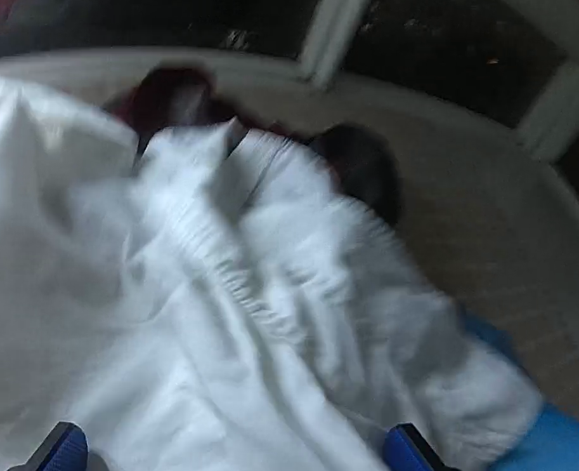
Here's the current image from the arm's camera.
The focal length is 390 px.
- Which sits further from the lens, point (x=440, y=202) or point (x=459, y=42)? Answer in a sentence.
- Between point (x=459, y=42) and point (x=440, y=202), the one lying at greater depth is point (x=459, y=42).
- What's the depth of point (x=281, y=12) in this frame? Tell me briefly.
- The z-distance from the camera to point (x=281, y=12) is 55.0 centimeters.
- How far does the camera sit from point (x=341, y=40)? Tell me briefly.
- Along the camera's viewing axis, point (x=341, y=40) is 61.0 centimeters out.
- I'd like the distance from the camera to point (x=65, y=46). Tell me briefly.
- The image puts point (x=65, y=46) at a depth of 44.0 centimeters.
- Where along the depth axis is point (x=185, y=6), counting from the camera? Answer in a sentence.
- From the viewpoint of this photo, point (x=185, y=6) is 48.5 centimeters away.
